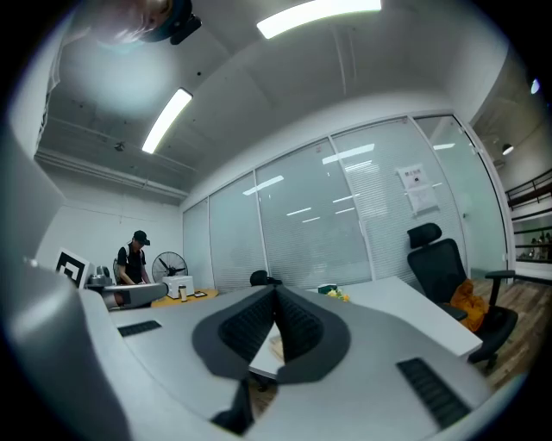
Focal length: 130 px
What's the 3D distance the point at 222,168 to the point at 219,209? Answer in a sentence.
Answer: I get 0.82 m.
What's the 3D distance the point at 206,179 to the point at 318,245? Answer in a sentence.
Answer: I get 2.46 m.
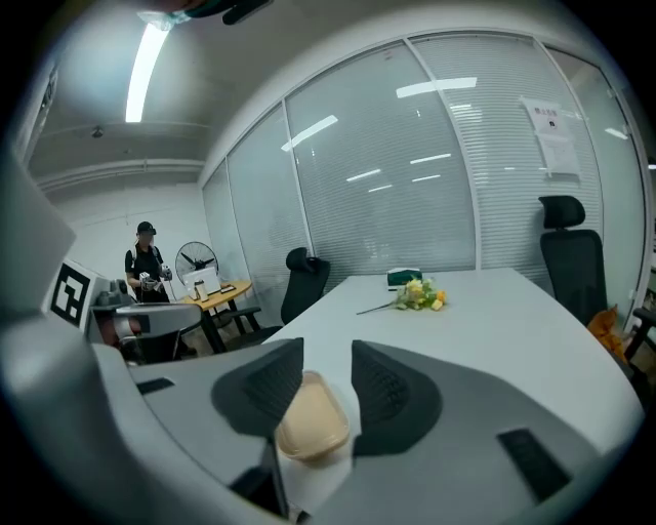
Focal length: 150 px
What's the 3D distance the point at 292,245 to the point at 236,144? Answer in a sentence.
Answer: I get 1.47 m.
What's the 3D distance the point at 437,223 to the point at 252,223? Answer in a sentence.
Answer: I get 1.64 m.
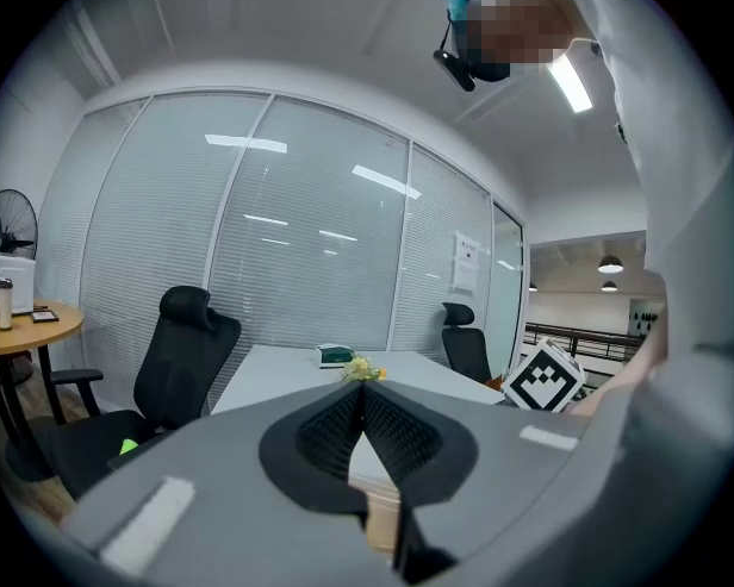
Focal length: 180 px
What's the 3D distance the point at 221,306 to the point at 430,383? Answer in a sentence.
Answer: I get 1.08 m.
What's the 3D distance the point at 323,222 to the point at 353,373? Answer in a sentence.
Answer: I get 0.81 m.
